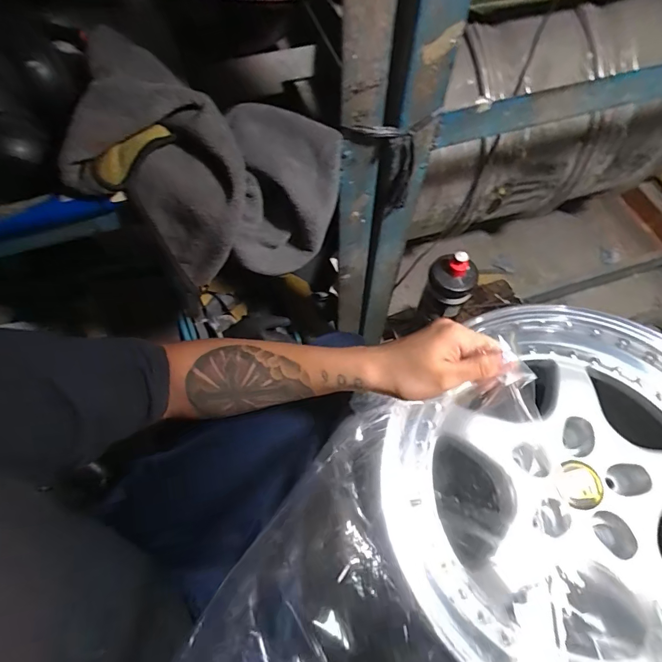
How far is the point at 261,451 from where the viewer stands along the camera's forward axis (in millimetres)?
485

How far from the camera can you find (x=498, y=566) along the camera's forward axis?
0.479 m

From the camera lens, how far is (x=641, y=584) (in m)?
0.461

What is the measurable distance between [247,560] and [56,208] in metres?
0.415

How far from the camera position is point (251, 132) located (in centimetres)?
38.8

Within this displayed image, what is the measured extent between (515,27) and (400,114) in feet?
1.731

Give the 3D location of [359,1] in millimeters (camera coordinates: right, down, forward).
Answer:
(21, -242, 293)

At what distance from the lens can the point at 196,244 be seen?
38.7cm

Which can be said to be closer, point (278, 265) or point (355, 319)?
point (278, 265)

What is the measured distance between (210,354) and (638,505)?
54.4cm

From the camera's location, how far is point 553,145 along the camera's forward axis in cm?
79.1

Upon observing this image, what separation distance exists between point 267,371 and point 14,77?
37.6cm

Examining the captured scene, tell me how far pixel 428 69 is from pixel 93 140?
291mm

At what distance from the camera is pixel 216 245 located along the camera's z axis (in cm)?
38.1

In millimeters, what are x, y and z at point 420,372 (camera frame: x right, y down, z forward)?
(79, 37, 355)

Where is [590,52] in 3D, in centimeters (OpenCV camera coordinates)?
(49.4, -53.0, 76.0)

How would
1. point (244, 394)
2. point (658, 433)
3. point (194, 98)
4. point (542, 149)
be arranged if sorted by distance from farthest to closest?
1. point (542, 149)
2. point (658, 433)
3. point (244, 394)
4. point (194, 98)

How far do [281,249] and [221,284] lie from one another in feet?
1.502

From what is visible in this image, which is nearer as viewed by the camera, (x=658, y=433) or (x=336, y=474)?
(x=336, y=474)

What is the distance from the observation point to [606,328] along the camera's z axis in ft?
2.095

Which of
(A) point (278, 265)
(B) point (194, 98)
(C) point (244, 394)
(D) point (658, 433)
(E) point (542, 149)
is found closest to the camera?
(B) point (194, 98)

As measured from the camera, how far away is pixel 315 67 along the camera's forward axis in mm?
489

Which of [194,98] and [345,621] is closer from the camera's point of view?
[194,98]
